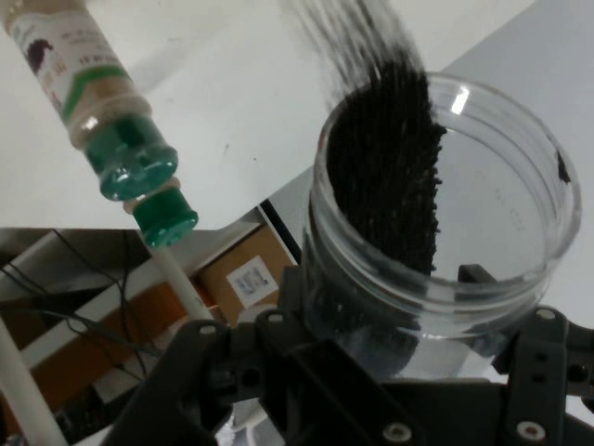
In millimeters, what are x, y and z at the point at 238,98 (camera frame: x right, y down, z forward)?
(-50, -106, 480)

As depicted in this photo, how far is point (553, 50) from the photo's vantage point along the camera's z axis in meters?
0.805

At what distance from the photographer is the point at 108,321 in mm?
1308

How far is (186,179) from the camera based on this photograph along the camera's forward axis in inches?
22.73

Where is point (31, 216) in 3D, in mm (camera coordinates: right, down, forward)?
(-215, -5, 456)

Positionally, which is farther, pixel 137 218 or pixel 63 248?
pixel 63 248

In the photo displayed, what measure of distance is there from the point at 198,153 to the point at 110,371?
904 millimetres

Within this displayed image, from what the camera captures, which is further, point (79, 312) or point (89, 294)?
point (89, 294)

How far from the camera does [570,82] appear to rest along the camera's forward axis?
0.801 m

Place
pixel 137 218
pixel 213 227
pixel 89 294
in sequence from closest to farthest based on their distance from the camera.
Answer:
pixel 137 218
pixel 213 227
pixel 89 294

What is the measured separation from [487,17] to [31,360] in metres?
1.190

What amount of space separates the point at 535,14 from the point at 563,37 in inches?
2.07

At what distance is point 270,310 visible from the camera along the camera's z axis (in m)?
0.146

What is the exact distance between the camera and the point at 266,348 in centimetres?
13.6

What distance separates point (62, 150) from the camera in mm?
396

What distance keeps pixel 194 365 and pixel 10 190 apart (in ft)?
1.119

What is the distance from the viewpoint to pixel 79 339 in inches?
50.74

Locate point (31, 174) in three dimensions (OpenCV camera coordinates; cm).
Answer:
(-18.8, -3.4, 39.9)

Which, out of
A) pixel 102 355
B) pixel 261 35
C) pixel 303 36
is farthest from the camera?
pixel 102 355

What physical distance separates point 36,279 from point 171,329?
1.406 feet

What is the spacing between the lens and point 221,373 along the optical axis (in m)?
0.133

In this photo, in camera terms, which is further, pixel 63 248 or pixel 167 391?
pixel 63 248

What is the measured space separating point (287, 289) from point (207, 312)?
1.086m
